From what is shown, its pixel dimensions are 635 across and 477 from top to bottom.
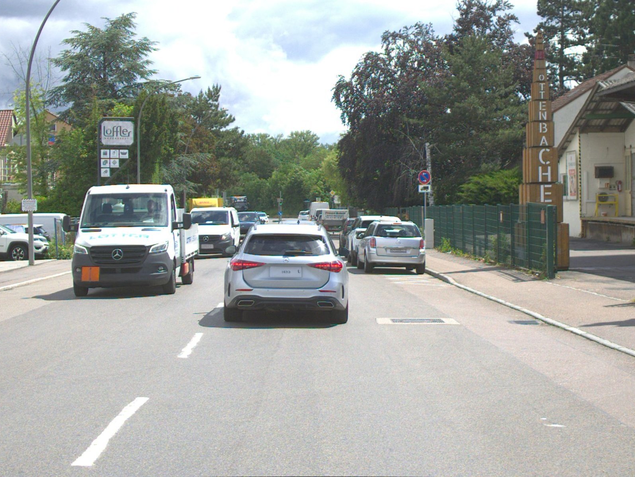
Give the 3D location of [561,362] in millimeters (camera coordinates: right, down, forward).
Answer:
(2702, 1361, 15094)

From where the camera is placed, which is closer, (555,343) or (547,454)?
(547,454)

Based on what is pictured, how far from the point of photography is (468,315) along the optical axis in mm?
22446

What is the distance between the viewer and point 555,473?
27.4 ft

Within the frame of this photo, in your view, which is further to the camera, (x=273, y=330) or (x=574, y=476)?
(x=273, y=330)

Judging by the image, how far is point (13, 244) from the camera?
51.8 meters

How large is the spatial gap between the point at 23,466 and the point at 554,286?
74.4 ft

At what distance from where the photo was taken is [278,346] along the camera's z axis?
54.0 ft

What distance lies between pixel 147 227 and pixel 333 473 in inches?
774

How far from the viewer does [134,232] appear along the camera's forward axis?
2742 centimetres

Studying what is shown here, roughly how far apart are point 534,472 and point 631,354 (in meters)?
7.83

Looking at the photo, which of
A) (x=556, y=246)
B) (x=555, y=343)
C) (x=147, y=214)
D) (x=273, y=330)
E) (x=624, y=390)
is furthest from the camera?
(x=556, y=246)

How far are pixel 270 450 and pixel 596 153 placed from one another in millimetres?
55226

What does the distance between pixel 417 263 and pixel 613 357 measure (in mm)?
22928

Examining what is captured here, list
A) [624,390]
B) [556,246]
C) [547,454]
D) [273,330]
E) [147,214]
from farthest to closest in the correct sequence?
1. [556,246]
2. [147,214]
3. [273,330]
4. [624,390]
5. [547,454]

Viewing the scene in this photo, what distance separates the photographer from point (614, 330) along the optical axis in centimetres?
1887

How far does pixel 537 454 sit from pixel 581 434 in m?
0.94

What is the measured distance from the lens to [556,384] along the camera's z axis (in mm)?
12863

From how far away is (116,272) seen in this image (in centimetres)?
2667

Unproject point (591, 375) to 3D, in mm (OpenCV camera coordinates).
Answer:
(2753, 1369, 13687)

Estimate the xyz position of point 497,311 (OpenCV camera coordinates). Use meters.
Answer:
(3.09, 1.24, 23.33)

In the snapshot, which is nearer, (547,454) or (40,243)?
(547,454)

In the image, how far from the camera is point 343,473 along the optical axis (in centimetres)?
829
